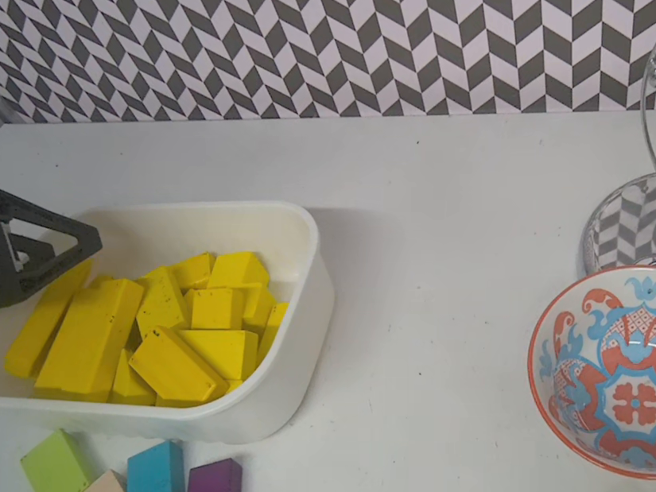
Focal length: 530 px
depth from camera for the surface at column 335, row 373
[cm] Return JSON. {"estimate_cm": 37.5}
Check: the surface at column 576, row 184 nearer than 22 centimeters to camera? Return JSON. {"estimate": false}
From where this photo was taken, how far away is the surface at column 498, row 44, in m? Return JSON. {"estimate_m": 0.480}
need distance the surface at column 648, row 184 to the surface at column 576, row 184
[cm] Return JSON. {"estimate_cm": 7.0}
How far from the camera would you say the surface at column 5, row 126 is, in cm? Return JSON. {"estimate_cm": 77.3}
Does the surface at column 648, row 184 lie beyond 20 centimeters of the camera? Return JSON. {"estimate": true}
